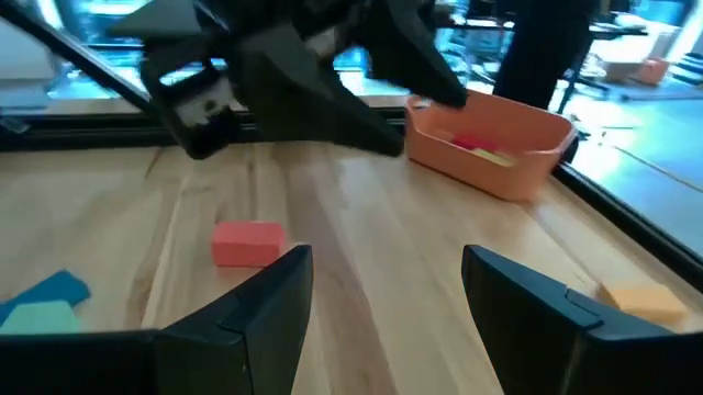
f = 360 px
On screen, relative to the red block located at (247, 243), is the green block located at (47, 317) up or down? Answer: Down
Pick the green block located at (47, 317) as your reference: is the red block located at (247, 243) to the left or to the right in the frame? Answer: Right
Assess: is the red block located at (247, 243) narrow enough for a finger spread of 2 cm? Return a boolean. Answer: False
